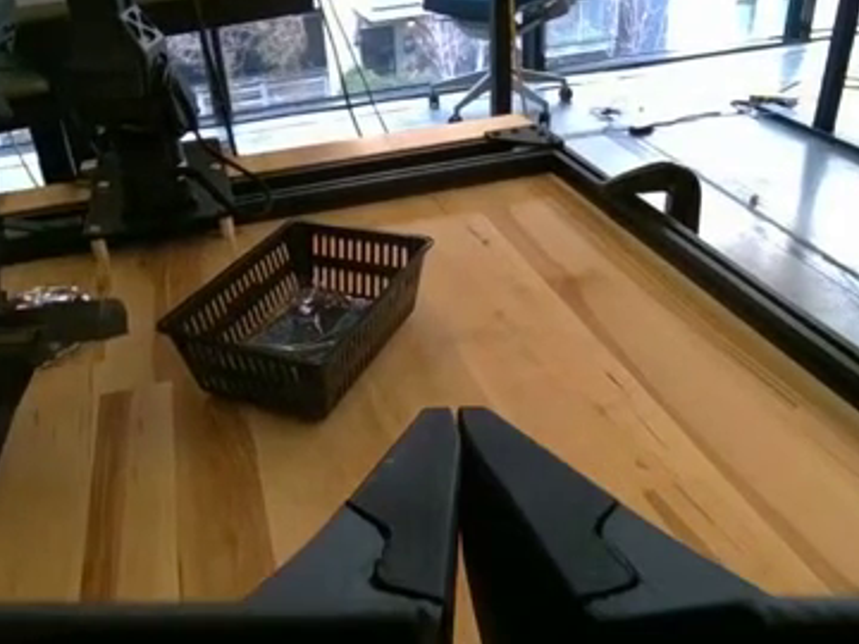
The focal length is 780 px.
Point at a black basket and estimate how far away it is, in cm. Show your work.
Position in the image: (363, 263)
Endpoints: (210, 392), (413, 236)
Size in the image = sqrt((413 - 210)^2 + (392 - 236)^2) = 256 px
Real size: about 16.8 cm
Distance from the camera = focal length * real size / size in the image = 780 * 16.8 / 256 = 51.2 cm
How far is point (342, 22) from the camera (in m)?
3.474
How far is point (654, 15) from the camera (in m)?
3.684
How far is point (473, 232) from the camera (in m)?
0.636
